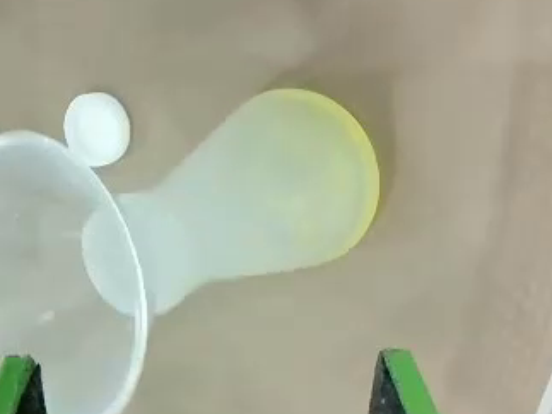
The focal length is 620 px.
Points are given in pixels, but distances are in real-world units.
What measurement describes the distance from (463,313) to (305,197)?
0.13 m

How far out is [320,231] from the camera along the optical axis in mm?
314

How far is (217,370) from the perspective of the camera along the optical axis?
443 mm

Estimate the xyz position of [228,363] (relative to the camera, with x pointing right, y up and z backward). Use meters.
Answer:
(-0.033, -0.113, -0.437)

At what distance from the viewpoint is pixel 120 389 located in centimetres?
17.9

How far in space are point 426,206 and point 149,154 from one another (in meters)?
0.19

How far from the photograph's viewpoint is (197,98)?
1.292 ft

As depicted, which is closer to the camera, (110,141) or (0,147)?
(0,147)

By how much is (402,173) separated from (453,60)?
70mm

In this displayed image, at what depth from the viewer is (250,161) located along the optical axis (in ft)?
0.93

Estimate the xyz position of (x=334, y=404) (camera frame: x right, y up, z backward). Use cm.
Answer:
(4.2, -13.3, -40.6)

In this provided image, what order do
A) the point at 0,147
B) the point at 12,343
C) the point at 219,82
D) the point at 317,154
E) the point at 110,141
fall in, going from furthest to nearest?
1. the point at 110,141
2. the point at 219,82
3. the point at 317,154
4. the point at 12,343
5. the point at 0,147

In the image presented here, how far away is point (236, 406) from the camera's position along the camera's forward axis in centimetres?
44.4

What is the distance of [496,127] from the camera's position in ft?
1.05

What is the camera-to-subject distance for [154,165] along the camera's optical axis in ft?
1.38

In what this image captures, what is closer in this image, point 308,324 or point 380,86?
point 380,86

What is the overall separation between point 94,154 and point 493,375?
0.31 meters

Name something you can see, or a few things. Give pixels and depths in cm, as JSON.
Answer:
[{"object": "funnel", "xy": [45, 279], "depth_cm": 22.5}, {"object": "liquid", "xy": [339, 185], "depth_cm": 31.8}]
